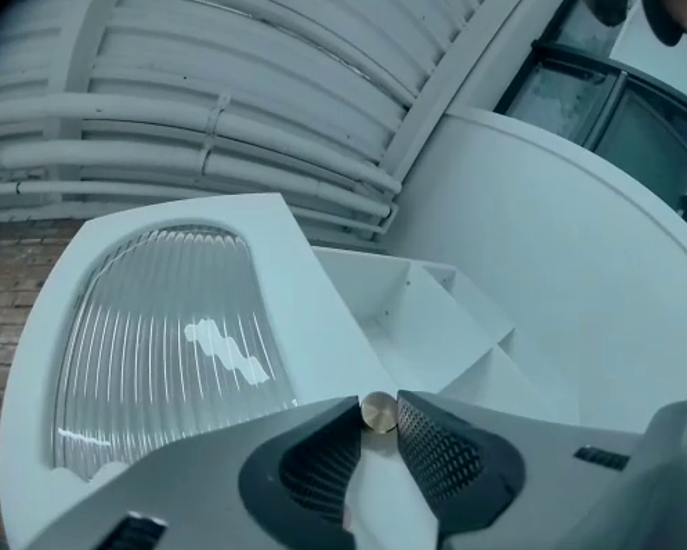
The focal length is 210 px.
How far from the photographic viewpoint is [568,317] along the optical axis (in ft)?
1.89

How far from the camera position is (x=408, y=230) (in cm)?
135.2

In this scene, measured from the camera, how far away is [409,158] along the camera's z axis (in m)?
1.28

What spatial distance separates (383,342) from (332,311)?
52.2 centimetres

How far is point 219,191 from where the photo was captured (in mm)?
812

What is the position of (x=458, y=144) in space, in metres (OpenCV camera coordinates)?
(0.672, -0.827, 1.057)

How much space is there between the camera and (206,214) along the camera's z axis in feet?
0.70

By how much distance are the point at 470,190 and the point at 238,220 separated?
3.967ft

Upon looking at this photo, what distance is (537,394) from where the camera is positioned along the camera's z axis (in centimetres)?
28.9

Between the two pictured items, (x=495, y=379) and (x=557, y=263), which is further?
(x=557, y=263)

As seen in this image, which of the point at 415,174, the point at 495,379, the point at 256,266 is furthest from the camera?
the point at 415,174

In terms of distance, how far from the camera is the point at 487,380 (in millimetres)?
379

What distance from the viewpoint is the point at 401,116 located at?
128.0 cm

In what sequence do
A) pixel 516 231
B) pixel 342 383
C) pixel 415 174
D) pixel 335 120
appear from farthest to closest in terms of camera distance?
1. pixel 415 174
2. pixel 335 120
3. pixel 516 231
4. pixel 342 383

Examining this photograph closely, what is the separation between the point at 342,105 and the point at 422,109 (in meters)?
0.54

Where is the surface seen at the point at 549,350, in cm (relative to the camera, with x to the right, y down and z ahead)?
(91.7, 33.5, 62.8)

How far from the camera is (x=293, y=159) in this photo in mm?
1193

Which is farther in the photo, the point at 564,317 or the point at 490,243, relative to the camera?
the point at 490,243

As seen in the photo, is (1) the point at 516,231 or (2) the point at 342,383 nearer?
(2) the point at 342,383

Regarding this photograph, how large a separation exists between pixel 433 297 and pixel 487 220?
2.405 ft

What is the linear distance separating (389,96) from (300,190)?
96.7 centimetres

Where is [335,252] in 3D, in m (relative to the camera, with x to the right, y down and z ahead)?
(-0.018, -0.048, 0.439)

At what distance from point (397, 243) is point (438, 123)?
0.90 metres
